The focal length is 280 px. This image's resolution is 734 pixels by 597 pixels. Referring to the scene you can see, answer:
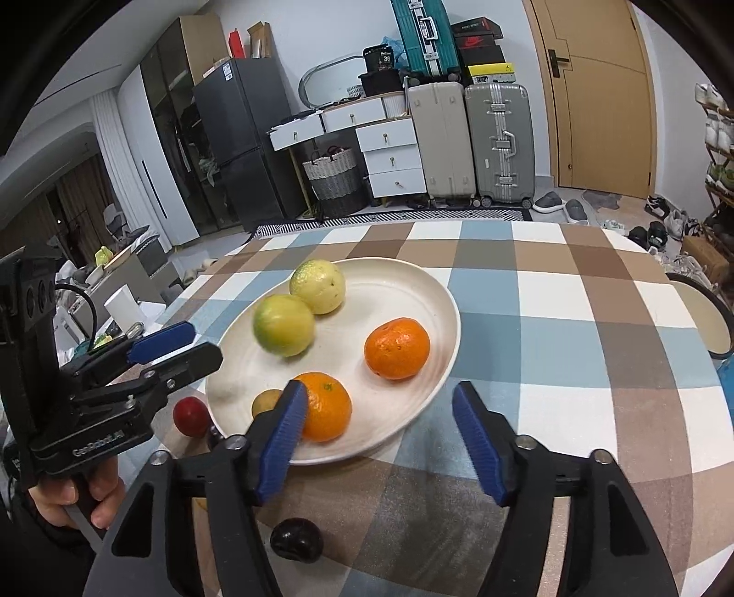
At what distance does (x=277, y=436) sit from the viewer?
8.1 centimetres

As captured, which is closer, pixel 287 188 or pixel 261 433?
pixel 261 433

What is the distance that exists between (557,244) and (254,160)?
6.726 ft

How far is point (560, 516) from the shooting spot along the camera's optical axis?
0.301 feet

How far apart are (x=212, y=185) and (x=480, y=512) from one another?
107.47 inches

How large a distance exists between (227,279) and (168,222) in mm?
3176

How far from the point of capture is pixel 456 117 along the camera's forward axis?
1.165 m

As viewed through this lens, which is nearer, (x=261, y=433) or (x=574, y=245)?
(x=261, y=433)

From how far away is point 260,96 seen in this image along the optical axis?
1.397 metres

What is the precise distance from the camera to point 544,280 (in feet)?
0.738

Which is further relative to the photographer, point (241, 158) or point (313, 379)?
point (241, 158)

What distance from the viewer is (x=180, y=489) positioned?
0.056m

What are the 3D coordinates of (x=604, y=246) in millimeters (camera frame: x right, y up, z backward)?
(258, 82, -241)

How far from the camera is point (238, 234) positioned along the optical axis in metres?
2.231

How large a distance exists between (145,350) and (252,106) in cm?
204.5

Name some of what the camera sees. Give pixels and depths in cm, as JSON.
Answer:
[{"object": "dark plum", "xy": [296, 540], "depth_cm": 9.6}, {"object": "cream plate", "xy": [413, 285], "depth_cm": 23.5}, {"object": "red tomato", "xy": [191, 416], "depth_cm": 16.5}]

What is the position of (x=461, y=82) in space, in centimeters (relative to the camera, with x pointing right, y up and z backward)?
(43.4, 127.2, -107.9)

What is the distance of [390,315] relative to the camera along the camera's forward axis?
22.9cm
